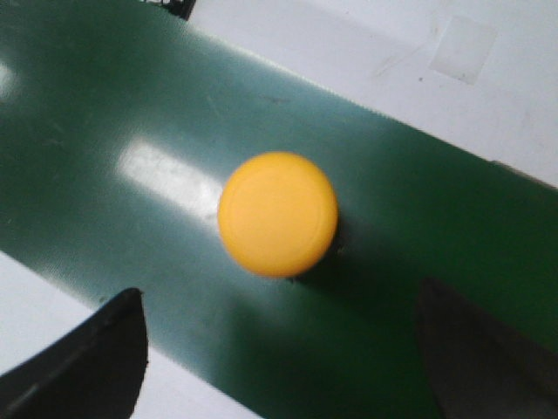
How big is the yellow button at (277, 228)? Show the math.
True size ≈ 3.9 cm
Edges: (277, 152), (277, 277)
Size in pixels = 277 - 152 = 125 px
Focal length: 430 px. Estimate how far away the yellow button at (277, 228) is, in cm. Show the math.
Depth = focal length · true size / size in pixels = 430 · 3.9 / 125 = 13.4 cm
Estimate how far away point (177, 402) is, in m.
0.269
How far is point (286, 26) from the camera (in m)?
0.297
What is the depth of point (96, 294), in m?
0.212
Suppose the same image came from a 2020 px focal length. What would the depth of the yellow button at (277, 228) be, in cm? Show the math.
Depth = focal length · true size / size in pixels = 2020 · 3.9 / 125 = 63.0 cm
